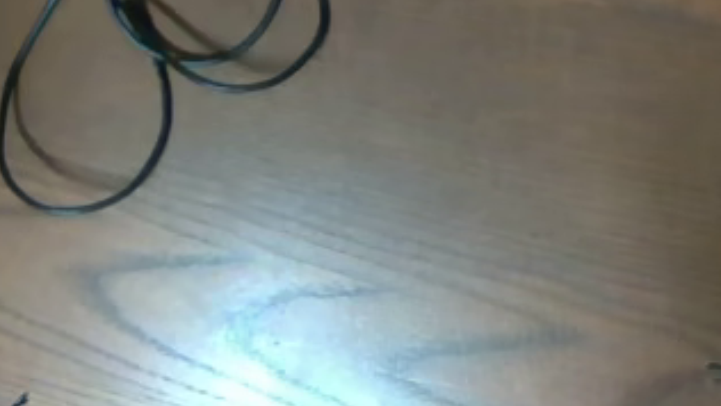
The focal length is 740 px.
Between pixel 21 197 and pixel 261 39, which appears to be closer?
pixel 261 39

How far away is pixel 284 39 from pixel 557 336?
23.0cm

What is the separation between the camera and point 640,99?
403mm

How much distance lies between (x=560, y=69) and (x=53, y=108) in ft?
0.980

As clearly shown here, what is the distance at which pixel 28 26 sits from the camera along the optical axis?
1.454ft

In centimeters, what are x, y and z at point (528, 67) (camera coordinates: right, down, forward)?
(9.2, -7.5, 40.9)

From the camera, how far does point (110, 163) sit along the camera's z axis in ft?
1.459

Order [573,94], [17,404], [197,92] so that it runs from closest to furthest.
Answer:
[573,94] → [197,92] → [17,404]

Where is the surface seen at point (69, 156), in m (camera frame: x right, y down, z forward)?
(-0.177, -0.028, 0.448)

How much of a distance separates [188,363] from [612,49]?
1.006 feet

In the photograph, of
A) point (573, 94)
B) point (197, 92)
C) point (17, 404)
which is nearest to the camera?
point (573, 94)

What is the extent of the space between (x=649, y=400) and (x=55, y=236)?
36.4 centimetres

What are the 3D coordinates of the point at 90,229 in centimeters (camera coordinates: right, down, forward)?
(-16.5, 1.6, 45.1)

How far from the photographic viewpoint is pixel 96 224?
0.450 metres

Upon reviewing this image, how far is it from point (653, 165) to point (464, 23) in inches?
5.10

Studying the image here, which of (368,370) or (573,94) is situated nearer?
(573,94)

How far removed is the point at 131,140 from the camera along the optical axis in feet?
1.450

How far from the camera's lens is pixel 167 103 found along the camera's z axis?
1.434 ft

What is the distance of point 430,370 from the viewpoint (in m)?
0.432

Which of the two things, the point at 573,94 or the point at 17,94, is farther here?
the point at 17,94

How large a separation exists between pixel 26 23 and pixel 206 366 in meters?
0.234

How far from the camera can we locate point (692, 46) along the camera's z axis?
39.7 cm

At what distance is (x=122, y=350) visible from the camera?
0.456 metres
